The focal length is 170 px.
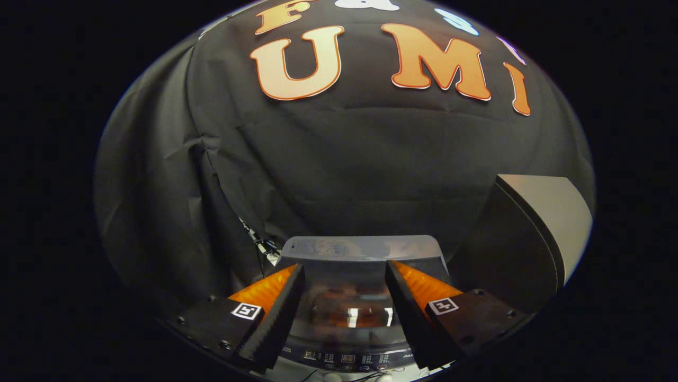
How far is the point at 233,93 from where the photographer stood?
41.8cm

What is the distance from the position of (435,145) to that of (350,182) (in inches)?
12.80

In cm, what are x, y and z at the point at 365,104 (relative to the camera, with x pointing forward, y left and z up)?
(42.8, -6.1, 30.7)

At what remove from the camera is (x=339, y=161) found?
22.00 inches

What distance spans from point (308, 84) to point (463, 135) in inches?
20.39

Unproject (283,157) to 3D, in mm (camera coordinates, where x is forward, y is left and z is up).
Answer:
(578, 216, 163)

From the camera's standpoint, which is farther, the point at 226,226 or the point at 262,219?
the point at 262,219

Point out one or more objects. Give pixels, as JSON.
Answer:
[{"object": "control panel", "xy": [349, 359]}, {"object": "top-loading washing machine", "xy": [359, 254]}, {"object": "dark box", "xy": [508, 254]}]

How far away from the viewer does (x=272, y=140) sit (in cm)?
54.1

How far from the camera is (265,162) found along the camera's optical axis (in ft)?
1.97

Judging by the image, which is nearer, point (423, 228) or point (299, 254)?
point (299, 254)

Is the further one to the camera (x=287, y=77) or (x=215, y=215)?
(x=215, y=215)

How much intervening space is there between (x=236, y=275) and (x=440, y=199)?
3.270 feet

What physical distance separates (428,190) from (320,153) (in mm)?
413

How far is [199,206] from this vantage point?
1.553 ft

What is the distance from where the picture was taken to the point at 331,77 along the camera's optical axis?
38.1 centimetres

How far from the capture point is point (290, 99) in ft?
1.44

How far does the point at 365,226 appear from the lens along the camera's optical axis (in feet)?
2.37
